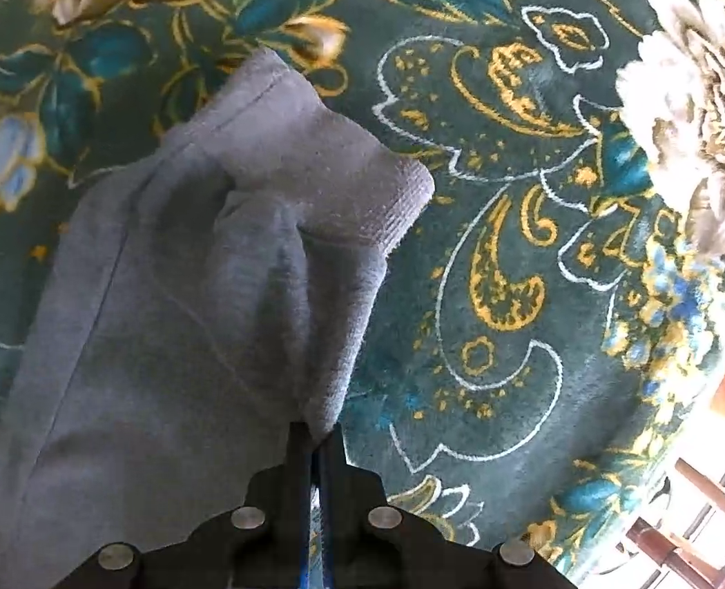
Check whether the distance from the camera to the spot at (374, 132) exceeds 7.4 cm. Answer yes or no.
yes
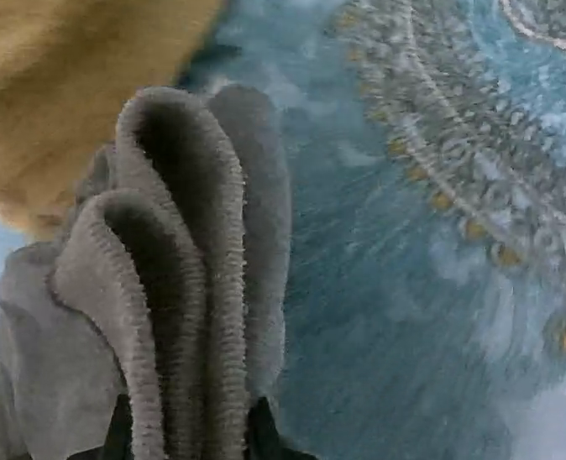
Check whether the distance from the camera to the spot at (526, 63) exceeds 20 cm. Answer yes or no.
no
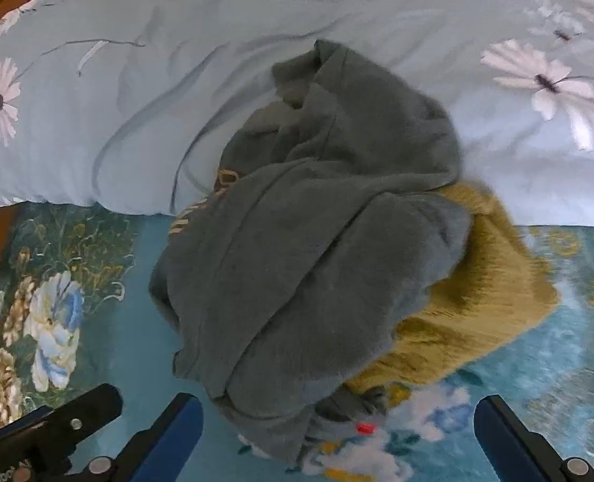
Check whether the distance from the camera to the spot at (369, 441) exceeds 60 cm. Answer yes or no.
no
